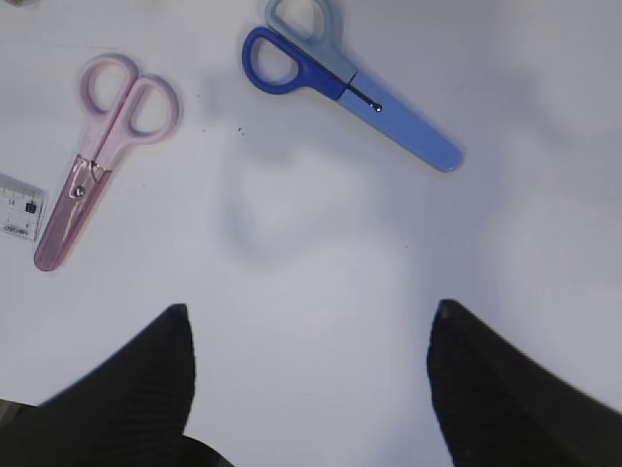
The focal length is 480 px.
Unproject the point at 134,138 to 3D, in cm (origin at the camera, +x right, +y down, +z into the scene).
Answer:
(-9.2, -4.0, 24.8)

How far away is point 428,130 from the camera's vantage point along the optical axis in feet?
0.782

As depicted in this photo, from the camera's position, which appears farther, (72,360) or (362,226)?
(72,360)

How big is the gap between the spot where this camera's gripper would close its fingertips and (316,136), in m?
0.143

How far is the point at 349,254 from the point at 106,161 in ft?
0.450

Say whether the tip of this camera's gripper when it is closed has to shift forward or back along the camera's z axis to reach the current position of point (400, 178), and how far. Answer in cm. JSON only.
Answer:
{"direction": "forward", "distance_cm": 12.7}

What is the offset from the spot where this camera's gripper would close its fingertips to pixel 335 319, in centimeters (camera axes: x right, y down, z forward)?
(1.4, 3.2, 14.3)

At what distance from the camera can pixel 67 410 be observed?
0.245 feet

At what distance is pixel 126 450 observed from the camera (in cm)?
8.1

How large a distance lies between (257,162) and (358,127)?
56mm

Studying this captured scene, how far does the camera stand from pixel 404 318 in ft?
0.859

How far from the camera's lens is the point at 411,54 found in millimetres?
237

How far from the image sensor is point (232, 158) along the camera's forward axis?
0.252 metres

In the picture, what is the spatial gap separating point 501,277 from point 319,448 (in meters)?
0.142

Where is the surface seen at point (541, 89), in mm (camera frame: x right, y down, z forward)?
(112, -62, 236)

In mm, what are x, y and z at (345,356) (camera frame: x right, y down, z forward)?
(18, 79, 268)

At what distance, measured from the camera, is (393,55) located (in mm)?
238

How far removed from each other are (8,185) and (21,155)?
18 millimetres

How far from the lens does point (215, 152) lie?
0.252 m

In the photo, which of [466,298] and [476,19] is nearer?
[476,19]

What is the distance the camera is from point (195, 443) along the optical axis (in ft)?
0.929

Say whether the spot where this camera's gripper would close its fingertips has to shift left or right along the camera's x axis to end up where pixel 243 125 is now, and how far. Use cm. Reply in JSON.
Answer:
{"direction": "left", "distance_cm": 3.5}

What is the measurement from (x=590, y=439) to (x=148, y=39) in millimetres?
247

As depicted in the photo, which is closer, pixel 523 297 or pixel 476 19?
pixel 476 19

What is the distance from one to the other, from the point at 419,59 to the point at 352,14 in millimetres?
40
